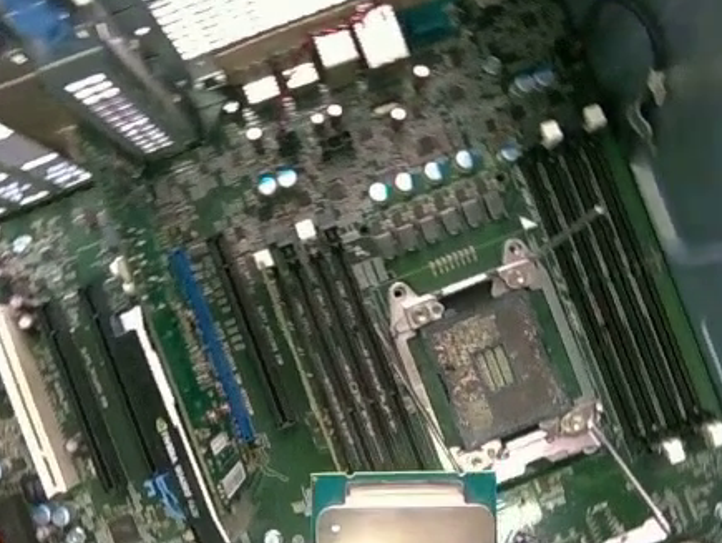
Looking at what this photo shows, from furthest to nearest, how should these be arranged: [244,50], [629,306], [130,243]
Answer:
[629,306] > [244,50] > [130,243]

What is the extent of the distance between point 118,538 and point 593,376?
0.224 metres

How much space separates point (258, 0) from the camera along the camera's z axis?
0.790 ft

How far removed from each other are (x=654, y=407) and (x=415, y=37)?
198 mm

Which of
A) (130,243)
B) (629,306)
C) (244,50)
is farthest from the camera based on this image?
(629,306)

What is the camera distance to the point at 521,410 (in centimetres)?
28.8

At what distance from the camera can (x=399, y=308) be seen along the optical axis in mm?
293

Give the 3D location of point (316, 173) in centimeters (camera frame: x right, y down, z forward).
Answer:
(-2.0, -4.4, 30.0)

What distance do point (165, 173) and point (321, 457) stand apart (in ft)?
0.478

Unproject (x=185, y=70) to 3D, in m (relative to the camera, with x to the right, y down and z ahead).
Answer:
(-0.070, -0.080, 0.268)

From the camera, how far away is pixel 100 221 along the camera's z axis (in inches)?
11.78

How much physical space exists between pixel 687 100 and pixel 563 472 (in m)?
0.163

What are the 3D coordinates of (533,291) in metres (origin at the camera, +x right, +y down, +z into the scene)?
(0.078, 0.009, 0.295)

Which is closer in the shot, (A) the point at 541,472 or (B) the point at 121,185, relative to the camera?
(B) the point at 121,185

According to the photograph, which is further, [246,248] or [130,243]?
[246,248]

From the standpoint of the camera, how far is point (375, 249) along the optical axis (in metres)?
0.297

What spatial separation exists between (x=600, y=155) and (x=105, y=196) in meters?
0.209

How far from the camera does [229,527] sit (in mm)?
228

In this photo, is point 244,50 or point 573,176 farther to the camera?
point 573,176

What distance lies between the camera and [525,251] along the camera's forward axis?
0.969ft

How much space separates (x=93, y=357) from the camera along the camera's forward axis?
293mm

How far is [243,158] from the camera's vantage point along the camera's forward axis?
301 millimetres

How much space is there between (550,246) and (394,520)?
0.180 m
